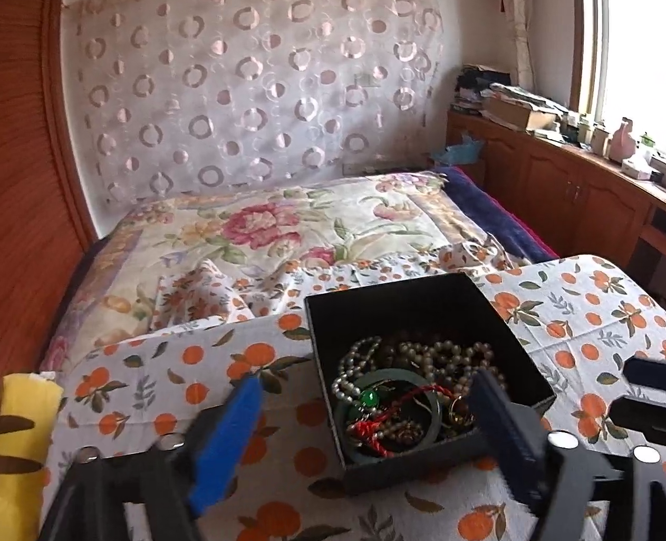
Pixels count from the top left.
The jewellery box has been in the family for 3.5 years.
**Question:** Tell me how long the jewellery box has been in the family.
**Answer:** The jewellery box has been in the family for 3.5 years.

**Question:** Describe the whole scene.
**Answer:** A bedroom has a bed with a floral cover against a wall decorated with rings and dots, and wooden cabinets stand beside a bright window. In the foreground, an open container of beaded jewellery rests on a cloth printed with orange fruit and leaves. Parts of grippers are visible along the lower edge.

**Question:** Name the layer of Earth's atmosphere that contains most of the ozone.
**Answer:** Most of the ozone is in the stratosphere.

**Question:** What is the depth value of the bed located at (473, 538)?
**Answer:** Approximately 0.126 meters.

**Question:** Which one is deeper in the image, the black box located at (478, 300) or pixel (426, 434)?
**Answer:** The black box located at (478, 300).

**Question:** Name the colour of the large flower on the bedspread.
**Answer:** Pinkish red

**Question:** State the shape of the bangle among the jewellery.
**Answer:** A round ring

